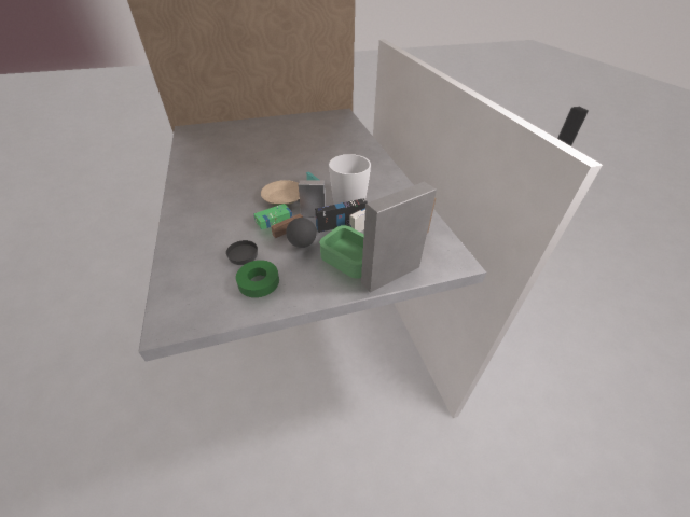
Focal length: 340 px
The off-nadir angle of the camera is 47°.
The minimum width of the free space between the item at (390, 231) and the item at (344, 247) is 10 millimeters.
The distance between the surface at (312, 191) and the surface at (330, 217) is 64 millimeters.
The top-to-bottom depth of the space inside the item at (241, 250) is 9 millimeters.
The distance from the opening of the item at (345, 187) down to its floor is 97 millimeters.
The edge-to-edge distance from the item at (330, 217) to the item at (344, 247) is 34 millimeters.
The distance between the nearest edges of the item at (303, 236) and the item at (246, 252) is 57 millimeters.
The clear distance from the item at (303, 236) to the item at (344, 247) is 17 millimeters.
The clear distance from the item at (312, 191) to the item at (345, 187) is 18 millimeters.
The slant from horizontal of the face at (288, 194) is 2°.
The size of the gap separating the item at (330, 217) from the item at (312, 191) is 28 millimeters.
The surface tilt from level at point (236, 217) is 0°.
